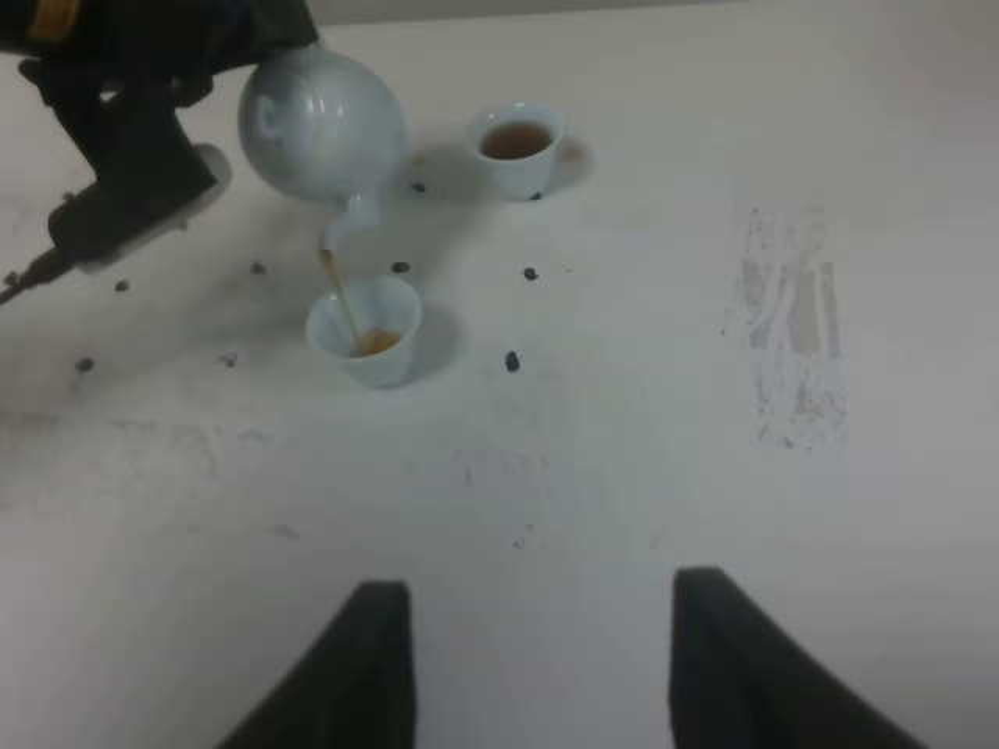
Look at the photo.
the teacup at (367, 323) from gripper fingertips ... 38.2 centimetres
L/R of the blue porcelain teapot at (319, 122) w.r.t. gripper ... left
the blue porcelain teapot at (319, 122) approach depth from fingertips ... 31.2 centimetres
